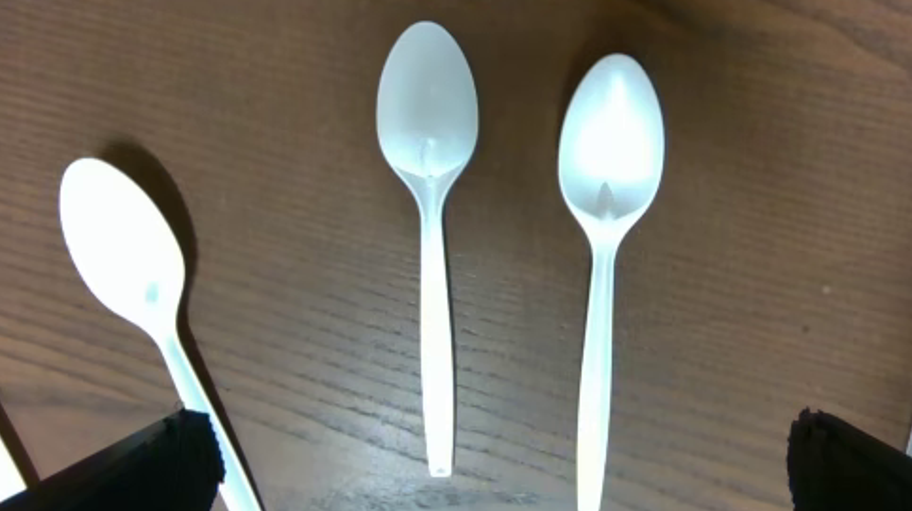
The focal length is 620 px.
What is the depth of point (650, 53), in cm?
23.0
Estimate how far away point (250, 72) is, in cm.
23.0
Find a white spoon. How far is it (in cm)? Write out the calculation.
Pixel: (425, 87)
Edge pixels: (427, 23), (427, 459)
Size in pixels = 459 - 23 = 436 px
True size ~ 16.4 cm
Depth = focal length * true size / size in pixels = 620 * 16.4 / 436 = 23.3 cm
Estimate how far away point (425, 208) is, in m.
0.228
